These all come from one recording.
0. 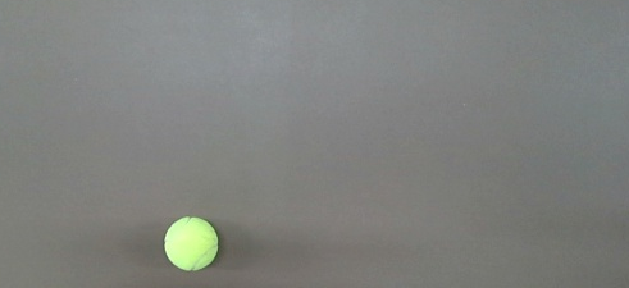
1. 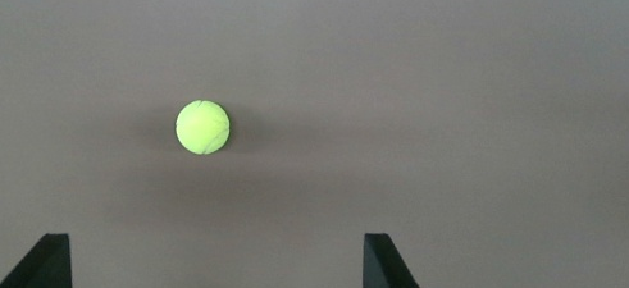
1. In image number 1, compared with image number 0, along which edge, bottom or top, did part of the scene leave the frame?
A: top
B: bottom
A
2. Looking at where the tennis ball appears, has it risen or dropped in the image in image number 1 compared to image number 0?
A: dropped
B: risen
B
